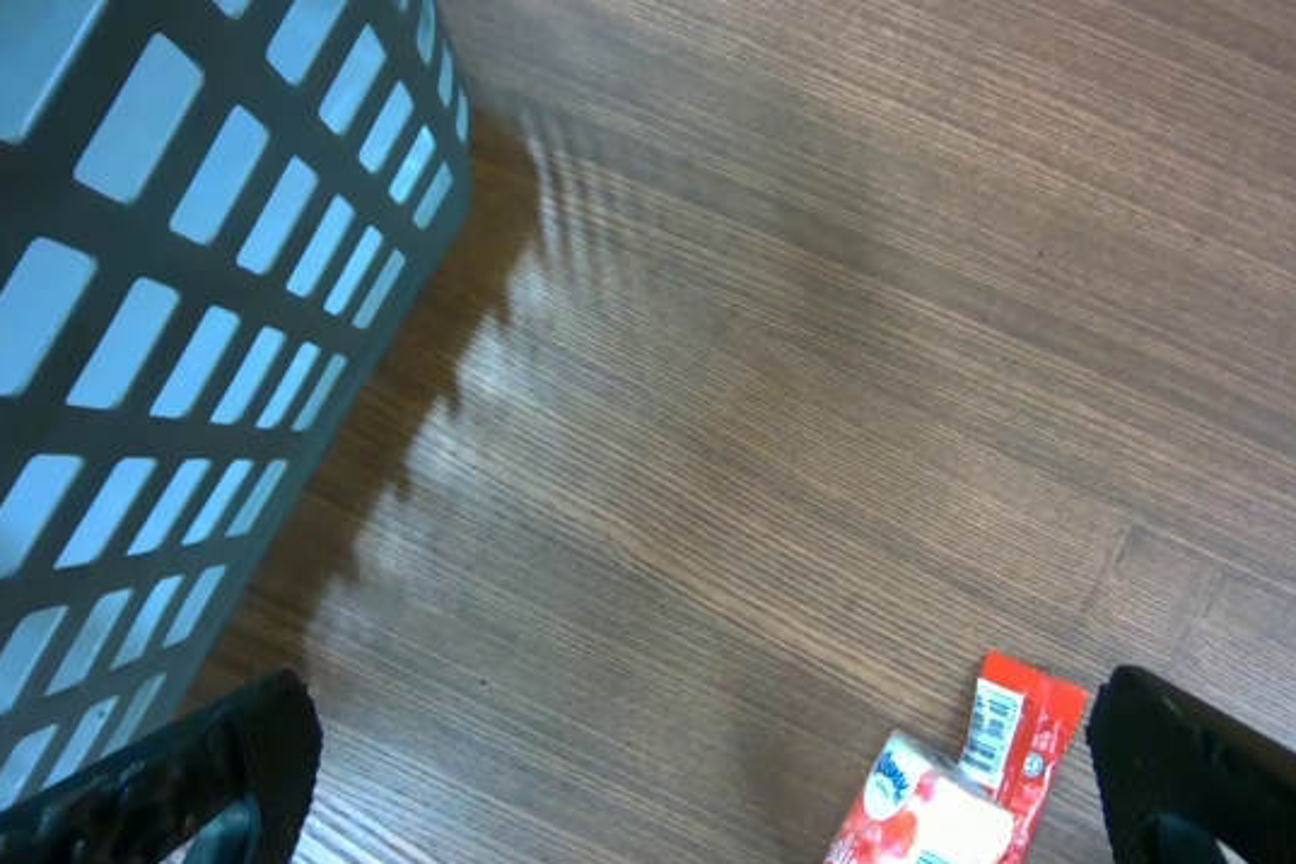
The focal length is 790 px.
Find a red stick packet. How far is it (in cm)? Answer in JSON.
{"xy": [1026, 715], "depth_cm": 27.0}
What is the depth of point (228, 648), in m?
0.281
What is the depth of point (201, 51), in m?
0.129
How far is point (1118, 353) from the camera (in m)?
0.288
